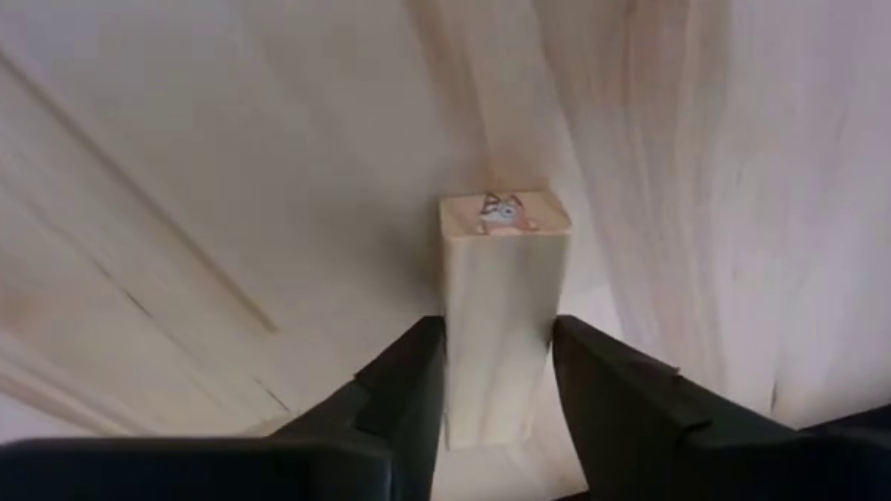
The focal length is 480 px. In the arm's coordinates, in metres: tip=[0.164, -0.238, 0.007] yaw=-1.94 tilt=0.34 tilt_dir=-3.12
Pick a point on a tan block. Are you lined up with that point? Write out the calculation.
Tan block: pixel (498, 320)
Spot straight below the gripper: (506, 335)
Error right in the image ≈ -0.003 m
Error up in the image ≈ 0.011 m
Image right, in the arm's axes = (cos(yaw), sin(yaw)) = (cos(-1.94), sin(-1.94)) = (-0.361, -0.933)
Image up, in the arm's axes = (-sin(yaw), cos(yaw)) = (0.933, -0.361)
Move = error right × image right + error up × image up = -0.003 × (-0.361, -0.933) + 0.011 × (0.933, -0.361) = (0.011, -0.001) m
Target = tip + move = (0.164, -0.238) + (0.011, -0.001) = (0.175, -0.239) m
Length of the move = √(0.011² + (-0.001)²) = 0.011 m
Lined up (within 0.02 m)? 0.011 < 0.02, so yes
